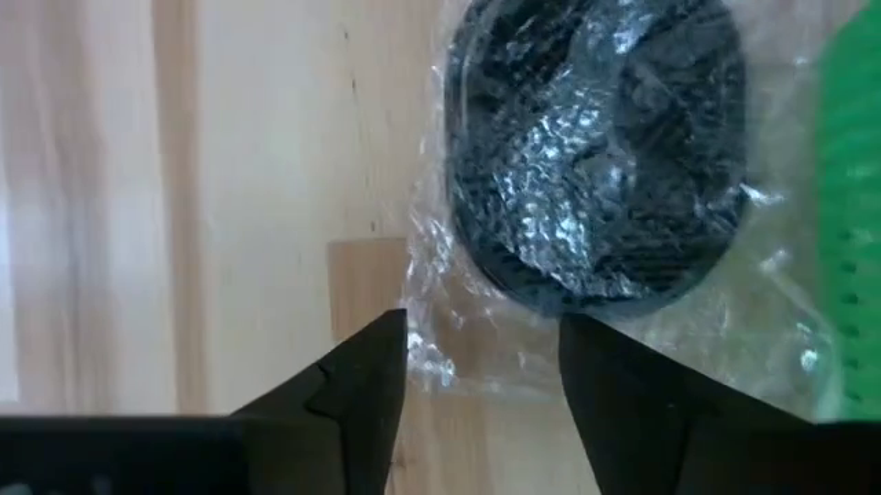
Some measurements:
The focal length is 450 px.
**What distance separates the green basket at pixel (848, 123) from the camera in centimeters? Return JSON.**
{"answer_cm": 10.3}

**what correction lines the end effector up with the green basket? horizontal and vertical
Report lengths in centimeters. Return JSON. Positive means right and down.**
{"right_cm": 8.4, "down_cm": -4.7}

